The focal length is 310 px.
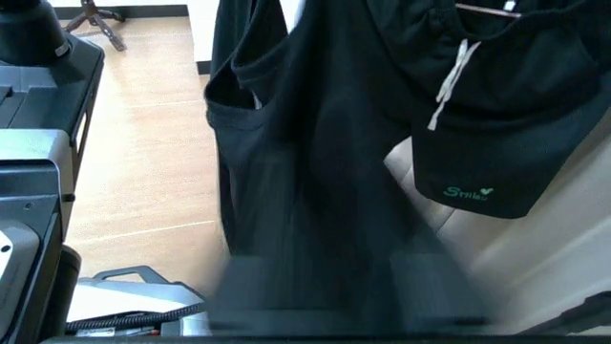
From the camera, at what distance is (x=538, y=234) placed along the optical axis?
2.386 ft

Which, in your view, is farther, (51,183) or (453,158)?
(453,158)

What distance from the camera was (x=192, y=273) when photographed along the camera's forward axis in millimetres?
1071

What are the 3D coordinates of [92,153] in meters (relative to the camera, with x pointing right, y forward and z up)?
(-0.931, 1.351, 0.085)

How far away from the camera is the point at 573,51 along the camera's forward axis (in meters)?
0.409

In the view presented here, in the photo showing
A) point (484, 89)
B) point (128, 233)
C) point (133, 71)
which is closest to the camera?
point (484, 89)

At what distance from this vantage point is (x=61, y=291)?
14.20 inches

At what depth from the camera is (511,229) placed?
2.651 ft

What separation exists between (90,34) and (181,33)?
0.559 m

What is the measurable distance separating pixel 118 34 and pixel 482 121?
2219mm

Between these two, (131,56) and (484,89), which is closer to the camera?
(484,89)

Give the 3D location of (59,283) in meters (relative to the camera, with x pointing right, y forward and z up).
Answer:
(-0.288, 0.361, -0.132)

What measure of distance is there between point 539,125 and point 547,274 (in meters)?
0.481

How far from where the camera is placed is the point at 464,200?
0.606 meters

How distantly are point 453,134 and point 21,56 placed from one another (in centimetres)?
67.6

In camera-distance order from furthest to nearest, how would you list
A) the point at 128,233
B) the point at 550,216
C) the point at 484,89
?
the point at 128,233, the point at 550,216, the point at 484,89

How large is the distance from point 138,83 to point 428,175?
5.384 ft

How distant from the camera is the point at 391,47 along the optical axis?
1.693 feet

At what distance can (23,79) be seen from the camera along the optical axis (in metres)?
0.399

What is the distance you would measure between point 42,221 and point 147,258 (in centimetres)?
85.1

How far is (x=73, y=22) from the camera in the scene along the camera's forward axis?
6.362ft

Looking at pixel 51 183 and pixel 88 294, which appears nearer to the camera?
pixel 51 183

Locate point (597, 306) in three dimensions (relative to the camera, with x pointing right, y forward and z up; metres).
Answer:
(0.339, 0.345, -0.153)
